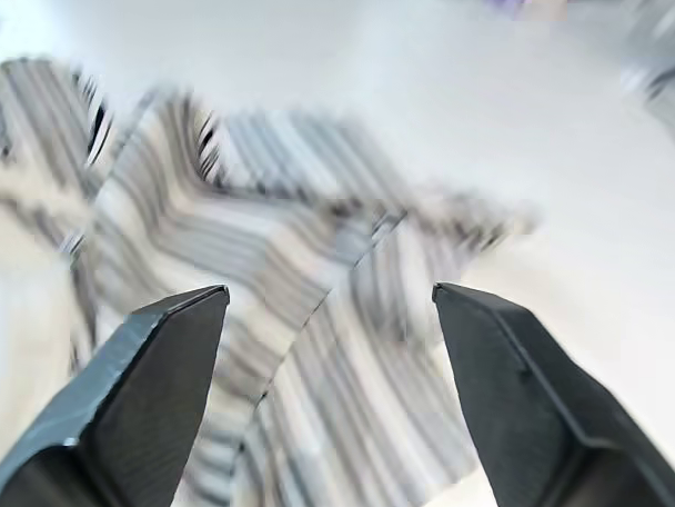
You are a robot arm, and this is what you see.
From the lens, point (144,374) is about 6 cm away.
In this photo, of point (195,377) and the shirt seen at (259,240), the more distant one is the shirt seen at (259,240).
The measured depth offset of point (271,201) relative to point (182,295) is 15 cm.
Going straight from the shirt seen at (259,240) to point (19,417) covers 14 cm.
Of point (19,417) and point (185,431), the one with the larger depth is point (19,417).
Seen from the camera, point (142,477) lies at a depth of 6 cm.
